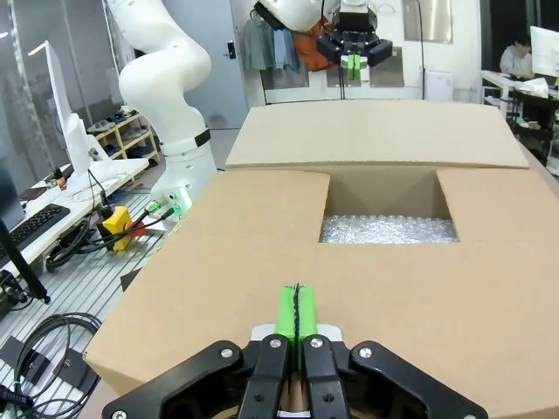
| z offset the point at (134,302) from the point at (430,388) | 10.8cm |
| depth to the point at (458,157) | 28.7cm |
| depth reading for the point at (135,348) | 15.4cm |
